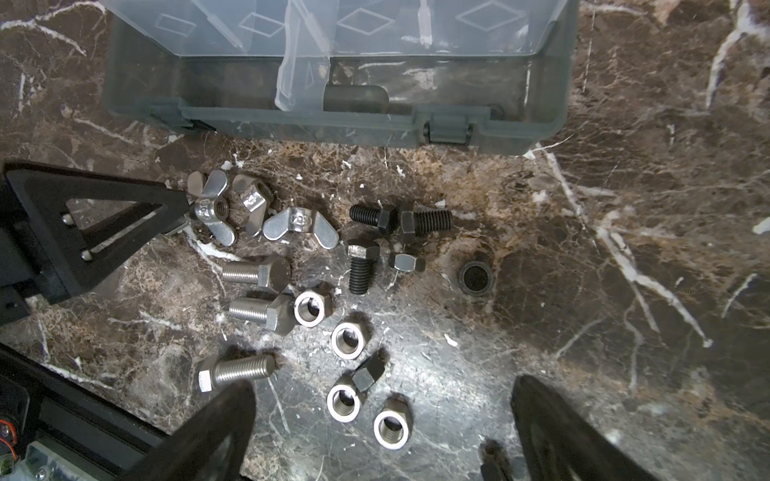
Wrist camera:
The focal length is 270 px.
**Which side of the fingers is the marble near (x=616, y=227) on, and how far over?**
Close to 140 millimeters to the right.

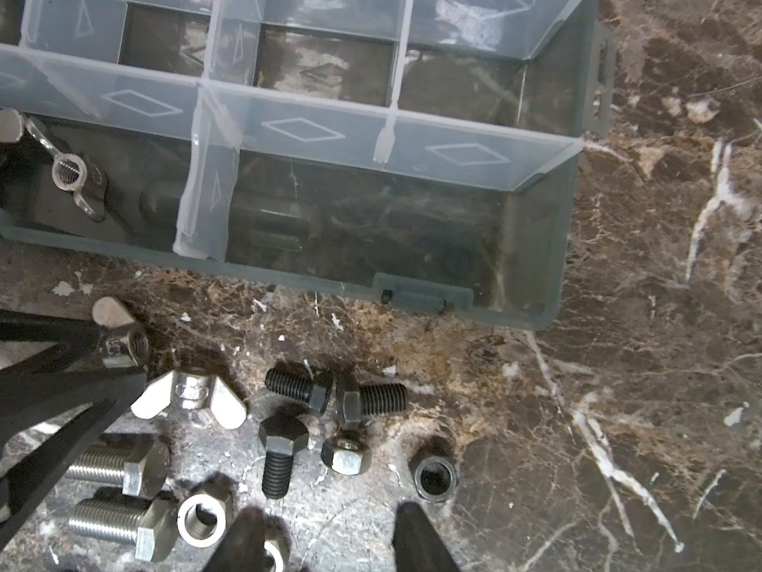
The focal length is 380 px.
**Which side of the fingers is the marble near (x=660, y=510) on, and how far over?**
Close to 166 millimeters to the right.

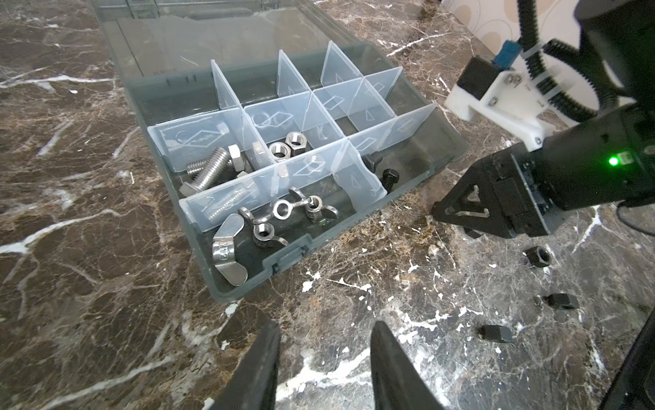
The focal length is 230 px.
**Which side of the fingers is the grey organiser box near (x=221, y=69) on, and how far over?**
Close to 103 millimeters to the left.

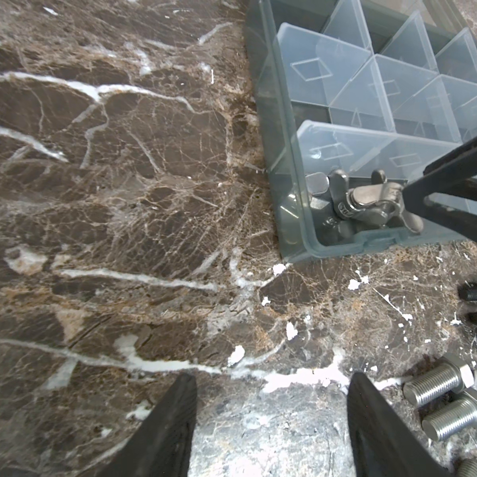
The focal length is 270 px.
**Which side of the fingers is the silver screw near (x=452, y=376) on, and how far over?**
Close to 135 millimeters to the right.

